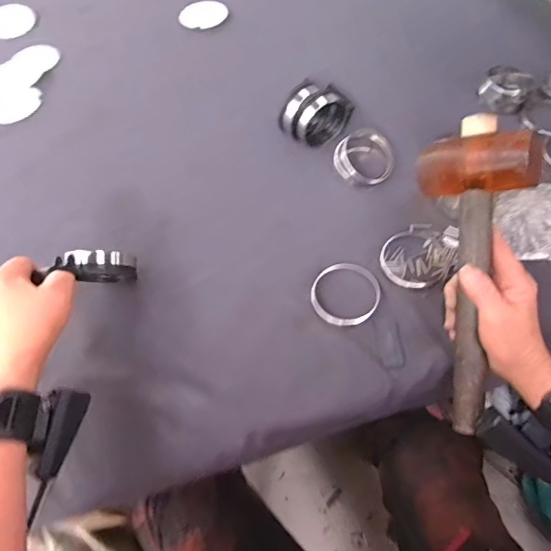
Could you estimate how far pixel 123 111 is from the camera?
2.224 feet

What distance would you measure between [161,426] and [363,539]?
1.770 feet

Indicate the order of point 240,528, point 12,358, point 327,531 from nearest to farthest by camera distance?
1. point 12,358
2. point 240,528
3. point 327,531

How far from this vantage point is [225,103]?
0.664m

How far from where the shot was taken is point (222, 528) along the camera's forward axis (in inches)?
17.29

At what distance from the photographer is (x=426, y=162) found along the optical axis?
1.352ft

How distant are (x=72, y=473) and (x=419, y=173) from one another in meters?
0.425

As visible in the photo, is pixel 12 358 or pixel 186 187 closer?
pixel 12 358

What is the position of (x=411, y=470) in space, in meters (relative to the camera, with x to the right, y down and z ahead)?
(0.141, 0.201, 0.450)

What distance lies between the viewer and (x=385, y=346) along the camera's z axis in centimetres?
43.7

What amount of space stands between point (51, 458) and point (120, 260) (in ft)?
0.626

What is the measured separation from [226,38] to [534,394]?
0.676m

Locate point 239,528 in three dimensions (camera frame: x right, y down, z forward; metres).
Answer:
(-0.038, 0.268, 0.467)

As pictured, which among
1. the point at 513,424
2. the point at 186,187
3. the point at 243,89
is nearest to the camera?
the point at 513,424

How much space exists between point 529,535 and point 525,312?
0.596 metres

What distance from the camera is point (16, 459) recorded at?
317 millimetres

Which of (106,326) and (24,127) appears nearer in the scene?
(106,326)

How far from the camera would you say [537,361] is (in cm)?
37.4

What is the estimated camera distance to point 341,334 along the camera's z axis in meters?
0.446

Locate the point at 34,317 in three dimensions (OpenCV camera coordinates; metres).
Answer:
(-0.189, 0.033, 0.352)

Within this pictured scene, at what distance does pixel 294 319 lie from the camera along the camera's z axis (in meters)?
0.460

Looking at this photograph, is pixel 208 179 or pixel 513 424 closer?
pixel 513 424

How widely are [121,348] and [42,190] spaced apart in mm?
286
